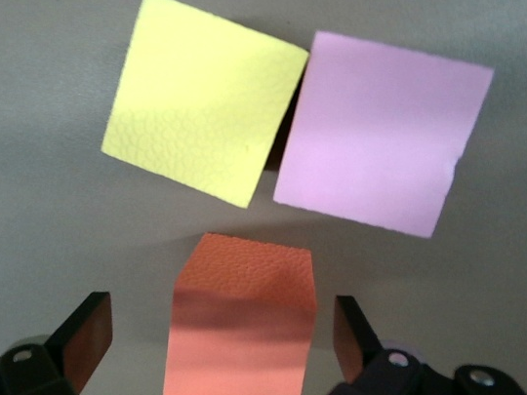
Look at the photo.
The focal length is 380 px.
Should you shift left or right to be lined up with the pink block seen at (385, 116)?
Right.
For a student exercise: find the displacement, in the gripper frame, from the fingertips to the orange block seen at (245, 294).
1.0 centimetres right, then 1.3 centimetres up, then 0.8 centimetres back.
vertical gripper-frame offset to the pink block seen at (385, 116)?
8.4 centimetres up.
